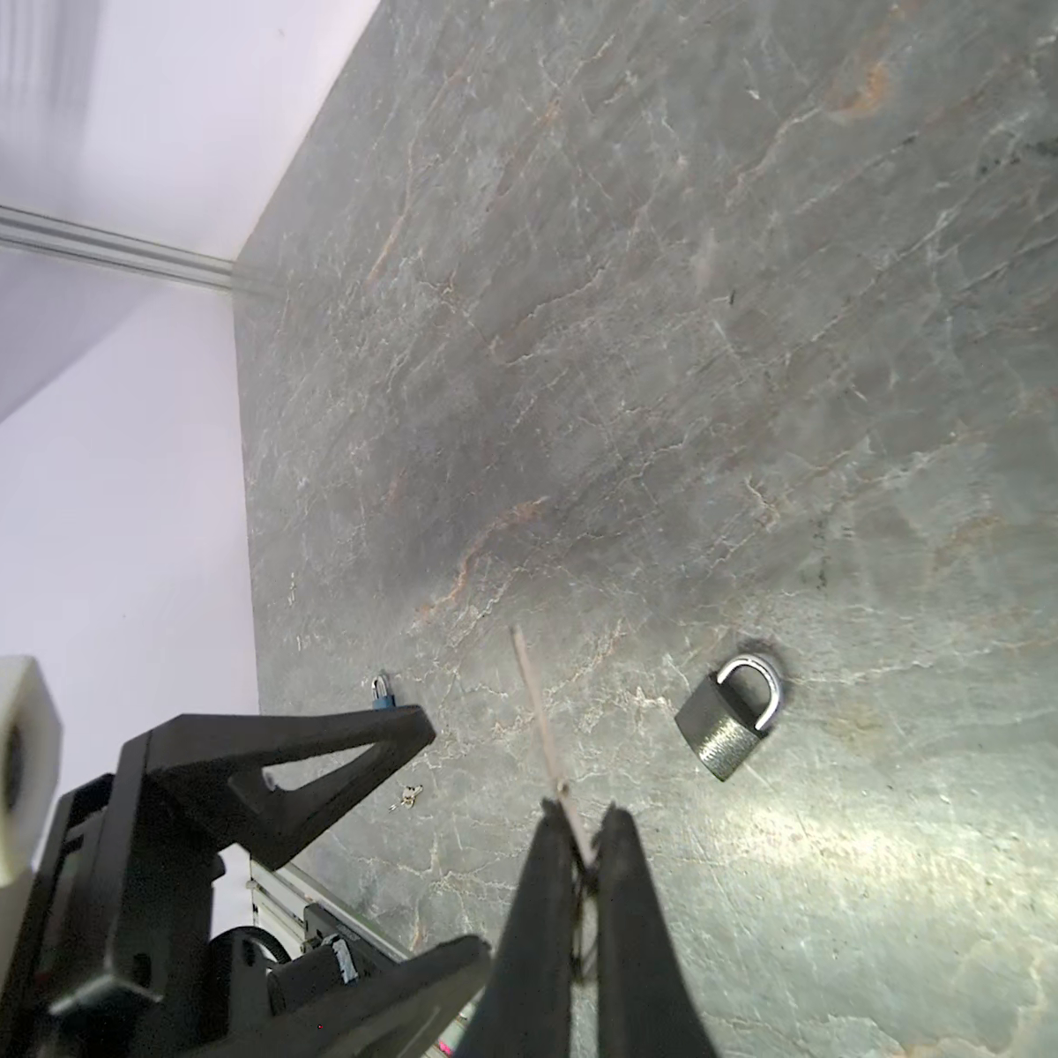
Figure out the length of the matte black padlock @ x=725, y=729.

roughly 4.7cm

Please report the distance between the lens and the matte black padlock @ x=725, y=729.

roughly 24.2cm

